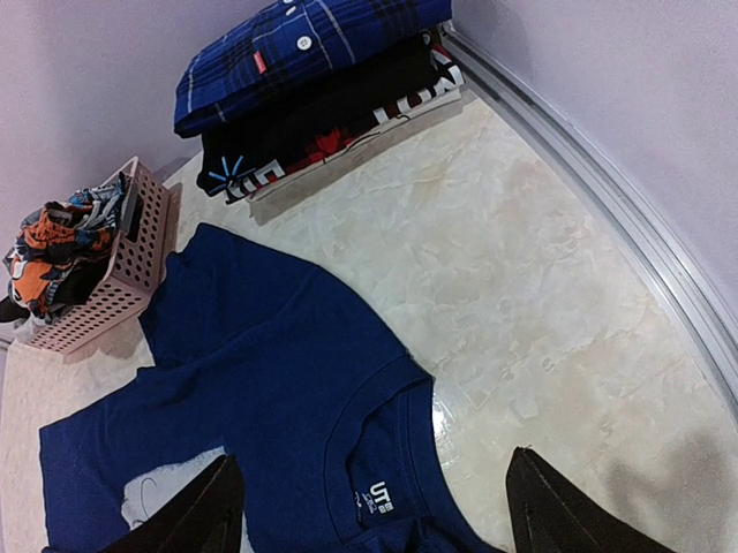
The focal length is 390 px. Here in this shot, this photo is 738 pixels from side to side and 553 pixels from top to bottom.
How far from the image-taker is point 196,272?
16.17 inches

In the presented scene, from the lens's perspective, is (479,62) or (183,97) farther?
(479,62)

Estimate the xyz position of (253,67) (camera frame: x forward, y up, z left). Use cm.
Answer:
(30.1, 18.2, 10.3)

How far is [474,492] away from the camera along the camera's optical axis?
22.1 cm

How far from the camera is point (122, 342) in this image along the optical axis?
438 mm

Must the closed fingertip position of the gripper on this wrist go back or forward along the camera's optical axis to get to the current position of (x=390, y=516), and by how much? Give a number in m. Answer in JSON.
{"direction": "forward", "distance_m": 0.139}

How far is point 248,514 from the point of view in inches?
10.65

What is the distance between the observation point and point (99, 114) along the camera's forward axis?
17.60 inches

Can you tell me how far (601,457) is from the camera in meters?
0.20

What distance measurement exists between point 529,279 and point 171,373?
0.33 metres

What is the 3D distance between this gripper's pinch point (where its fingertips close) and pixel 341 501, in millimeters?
191

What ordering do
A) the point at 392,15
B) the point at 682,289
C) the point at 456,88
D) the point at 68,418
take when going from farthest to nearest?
the point at 68,418 > the point at 456,88 > the point at 392,15 > the point at 682,289

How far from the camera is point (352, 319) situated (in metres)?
0.31

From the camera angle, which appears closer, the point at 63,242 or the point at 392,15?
the point at 392,15

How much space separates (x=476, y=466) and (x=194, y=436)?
0.26 meters

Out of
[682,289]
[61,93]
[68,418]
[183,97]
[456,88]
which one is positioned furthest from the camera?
[68,418]

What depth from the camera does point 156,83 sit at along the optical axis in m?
0.45

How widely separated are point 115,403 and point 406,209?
40.6 cm

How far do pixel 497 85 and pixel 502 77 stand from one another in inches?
1.27

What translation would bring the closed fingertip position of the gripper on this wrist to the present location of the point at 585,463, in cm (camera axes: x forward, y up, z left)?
(10.7, -6.5, -13.2)

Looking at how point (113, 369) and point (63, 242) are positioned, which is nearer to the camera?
point (63, 242)

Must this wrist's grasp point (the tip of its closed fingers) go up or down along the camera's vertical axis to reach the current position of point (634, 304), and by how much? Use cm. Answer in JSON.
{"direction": "up", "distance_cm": 3.2}

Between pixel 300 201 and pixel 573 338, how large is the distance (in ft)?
0.95

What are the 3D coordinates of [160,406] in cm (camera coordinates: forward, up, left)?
(35.4, -13.6, 21.9)

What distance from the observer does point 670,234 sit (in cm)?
26.2

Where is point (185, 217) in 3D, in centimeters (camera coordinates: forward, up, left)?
(48.3, 7.8, 24.9)

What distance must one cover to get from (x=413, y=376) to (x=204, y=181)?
26.0cm
